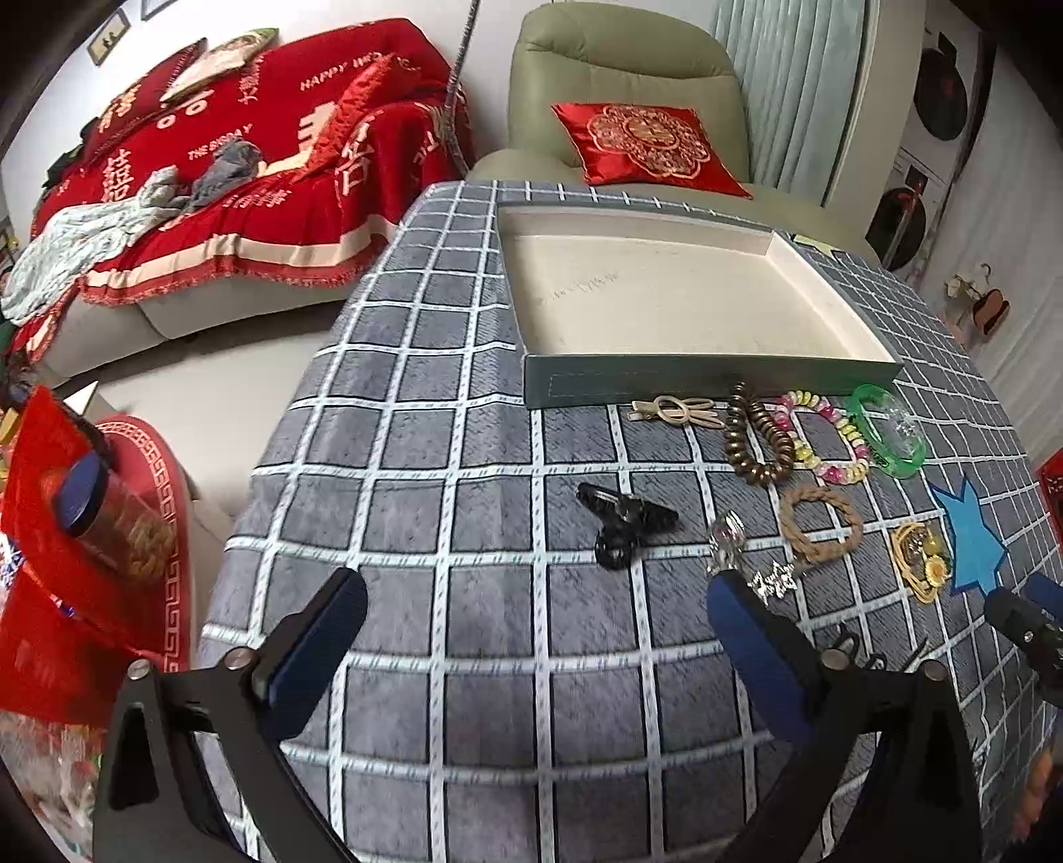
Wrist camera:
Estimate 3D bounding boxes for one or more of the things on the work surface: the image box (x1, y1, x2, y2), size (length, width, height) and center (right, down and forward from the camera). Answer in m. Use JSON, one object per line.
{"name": "black hair clip", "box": [577, 483, 679, 570], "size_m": [0.042, 0.028, 0.016], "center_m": [0.036, 0.039, 0.157]}
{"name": "brown bead bracelet", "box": [725, 383, 795, 487], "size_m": [0.051, 0.035, 0.019], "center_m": [0.114, 0.001, 0.188]}

